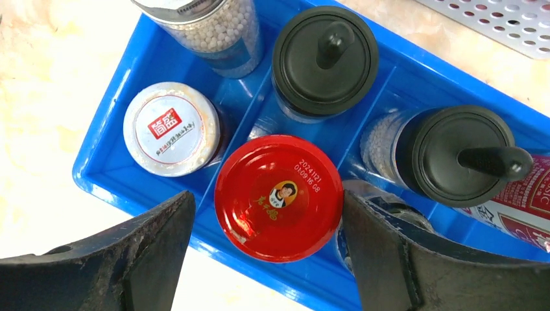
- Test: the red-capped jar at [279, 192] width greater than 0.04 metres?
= yes
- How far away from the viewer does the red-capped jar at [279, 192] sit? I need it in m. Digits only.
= 0.139
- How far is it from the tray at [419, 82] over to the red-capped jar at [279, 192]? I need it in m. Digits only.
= 0.151
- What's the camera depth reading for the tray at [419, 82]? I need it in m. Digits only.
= 0.214
